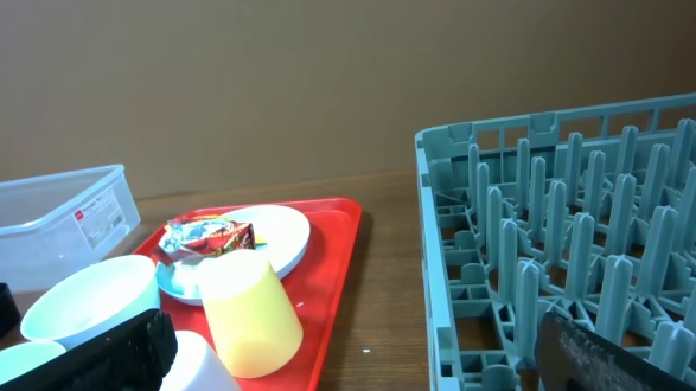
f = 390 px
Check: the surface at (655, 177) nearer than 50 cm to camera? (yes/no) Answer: yes
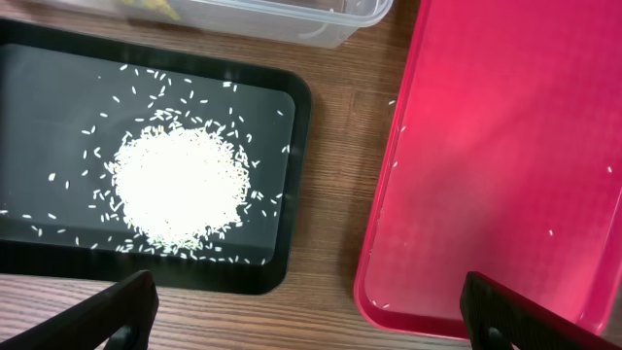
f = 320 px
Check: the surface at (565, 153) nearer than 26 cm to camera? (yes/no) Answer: no
